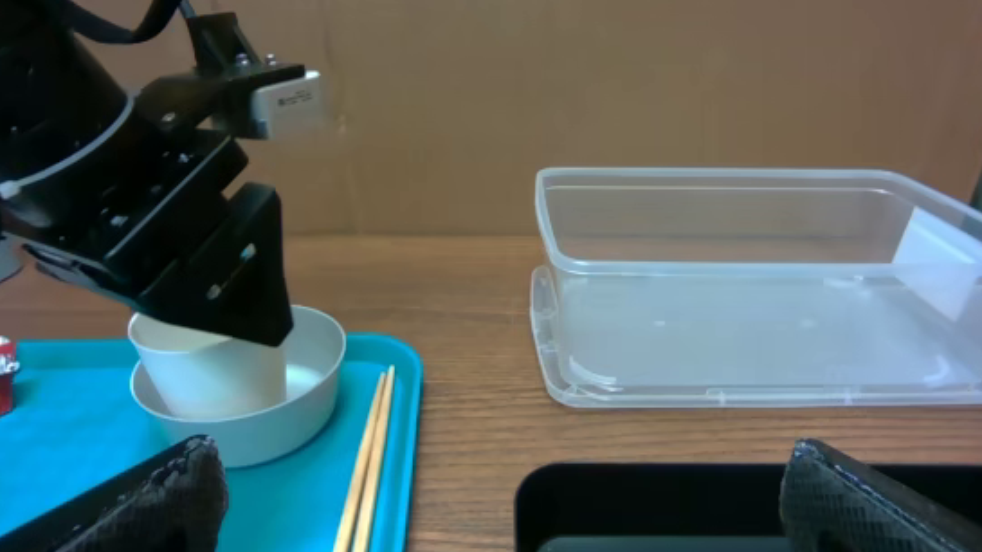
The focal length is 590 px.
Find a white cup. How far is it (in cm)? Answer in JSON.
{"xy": [215, 372], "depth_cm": 30.1}
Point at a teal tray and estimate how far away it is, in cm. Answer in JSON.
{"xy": [27, 457], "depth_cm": 33.9}
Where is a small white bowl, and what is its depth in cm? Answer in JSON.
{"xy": [260, 435], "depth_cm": 32.2}
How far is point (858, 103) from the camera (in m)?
0.58
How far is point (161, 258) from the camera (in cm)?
20.9
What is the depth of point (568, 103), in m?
0.58
